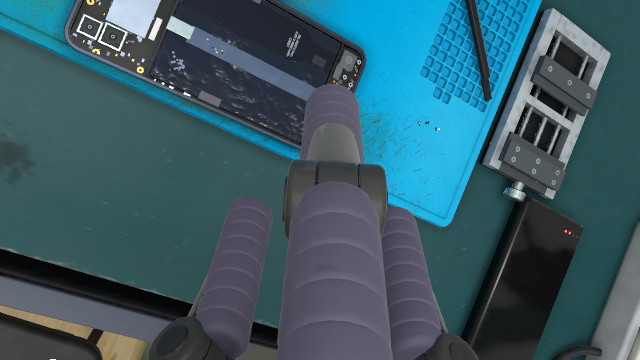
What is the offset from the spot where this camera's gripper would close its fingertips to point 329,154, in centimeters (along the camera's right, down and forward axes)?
(0.0, -1.3, -4.4)

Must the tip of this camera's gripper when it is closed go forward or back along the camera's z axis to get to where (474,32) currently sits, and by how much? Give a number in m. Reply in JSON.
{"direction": "forward", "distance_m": 0.196}

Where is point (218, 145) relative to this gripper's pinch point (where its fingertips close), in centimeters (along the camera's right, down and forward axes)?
(-6.1, -2.8, 14.8)

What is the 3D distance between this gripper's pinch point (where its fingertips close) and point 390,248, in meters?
0.02

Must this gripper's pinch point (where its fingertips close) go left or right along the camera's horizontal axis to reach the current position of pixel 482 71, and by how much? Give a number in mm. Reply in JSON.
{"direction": "right", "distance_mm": 112}

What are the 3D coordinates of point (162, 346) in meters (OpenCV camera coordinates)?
(-0.035, 0.037, 0.105)

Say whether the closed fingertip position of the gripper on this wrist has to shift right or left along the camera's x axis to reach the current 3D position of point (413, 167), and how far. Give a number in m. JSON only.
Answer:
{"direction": "right", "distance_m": 0.063}

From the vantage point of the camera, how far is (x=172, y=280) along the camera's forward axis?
0.28m

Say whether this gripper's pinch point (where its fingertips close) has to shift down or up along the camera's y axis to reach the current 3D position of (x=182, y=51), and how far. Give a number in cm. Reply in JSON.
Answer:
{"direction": "up", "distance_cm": 7.7}

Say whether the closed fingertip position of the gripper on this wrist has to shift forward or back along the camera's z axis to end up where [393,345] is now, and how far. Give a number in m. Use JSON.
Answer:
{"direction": "back", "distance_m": 0.022}

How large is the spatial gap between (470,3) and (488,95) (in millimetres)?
64

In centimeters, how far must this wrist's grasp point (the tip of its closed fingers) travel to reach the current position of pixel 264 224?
1.9

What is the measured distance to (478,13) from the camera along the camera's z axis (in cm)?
33.3

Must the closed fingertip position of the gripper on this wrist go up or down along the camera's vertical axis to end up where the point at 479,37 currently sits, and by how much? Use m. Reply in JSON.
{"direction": "up", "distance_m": 0.106}

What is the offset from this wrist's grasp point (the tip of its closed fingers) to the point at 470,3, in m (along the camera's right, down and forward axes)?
(0.100, -0.127, 0.191)

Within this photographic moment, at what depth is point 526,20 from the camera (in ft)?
1.14

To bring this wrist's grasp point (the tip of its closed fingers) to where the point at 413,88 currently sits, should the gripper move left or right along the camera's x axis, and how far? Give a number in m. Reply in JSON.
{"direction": "right", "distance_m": 0.061}

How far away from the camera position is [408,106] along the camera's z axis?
31.8cm
